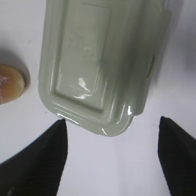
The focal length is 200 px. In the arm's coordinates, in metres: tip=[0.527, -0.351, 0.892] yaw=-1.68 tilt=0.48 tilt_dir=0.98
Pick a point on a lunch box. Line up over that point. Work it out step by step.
Lunch box: at (101, 61)
Going straight down, the gripper lands at: (133, 111)
Gap right in the image ≈ -0.027 m
Gap up in the image ≈ 0.040 m
Image right, in the arm's axes = (cos(yaw), sin(yaw)) = (cos(-1.68), sin(-1.68)) = (-0.109, -0.994)
Image up, in the arm's axes = (-sin(yaw), cos(yaw)) = (0.994, -0.109)
Move = gap right · image right + gap up · image up = -0.027 · (-0.109, -0.994) + 0.040 · (0.994, -0.109) = (0.043, 0.022) m
Goal = tip + move = (0.527, -0.351) + (0.043, 0.022) = (0.570, -0.329) m
Length of the move = √(0.043² + 0.022²) = 0.048 m
Lined up already (within 0.02 m)? 0.048 ≥ 0.02, so no
